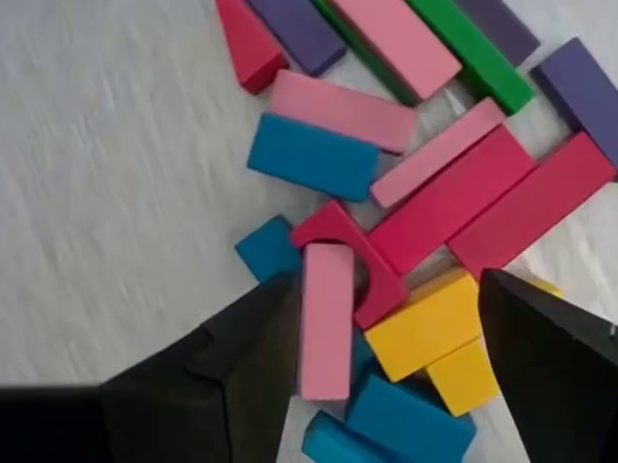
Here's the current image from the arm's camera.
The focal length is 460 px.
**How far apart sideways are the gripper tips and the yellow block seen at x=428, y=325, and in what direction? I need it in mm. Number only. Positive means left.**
-28

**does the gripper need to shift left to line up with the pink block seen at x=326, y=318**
Yep

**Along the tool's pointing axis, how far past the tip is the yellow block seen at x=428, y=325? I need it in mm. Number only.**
95

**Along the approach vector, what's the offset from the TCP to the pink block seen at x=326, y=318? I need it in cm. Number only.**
9.6

